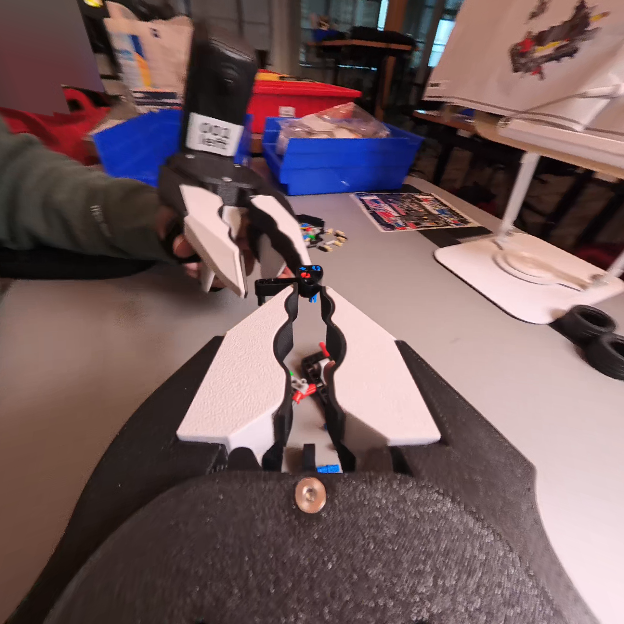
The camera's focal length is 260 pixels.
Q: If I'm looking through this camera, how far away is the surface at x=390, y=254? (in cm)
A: It's 39.3 cm away.
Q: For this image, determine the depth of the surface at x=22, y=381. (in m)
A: The depth is 0.213 m.
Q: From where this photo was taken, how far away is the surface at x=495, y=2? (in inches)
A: About 12.5 in.
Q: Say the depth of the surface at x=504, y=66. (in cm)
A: Estimated at 30.8 cm.
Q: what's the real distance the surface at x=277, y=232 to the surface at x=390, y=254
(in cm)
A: I'd say 25.1 cm.
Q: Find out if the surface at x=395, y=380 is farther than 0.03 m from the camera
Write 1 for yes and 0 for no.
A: 1
